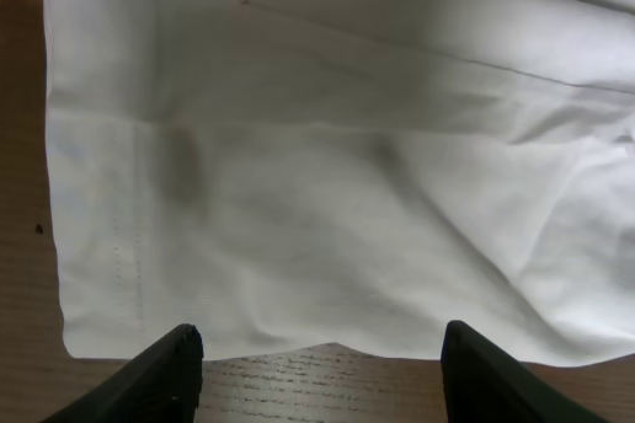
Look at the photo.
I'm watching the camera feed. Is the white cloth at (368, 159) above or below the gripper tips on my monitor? above
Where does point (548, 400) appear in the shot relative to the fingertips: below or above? below
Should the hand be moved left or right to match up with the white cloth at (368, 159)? right
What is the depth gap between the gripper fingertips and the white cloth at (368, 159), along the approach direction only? 0.056 meters
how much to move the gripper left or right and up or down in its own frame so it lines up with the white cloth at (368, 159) right 0.019 meters, up 0.026 meters
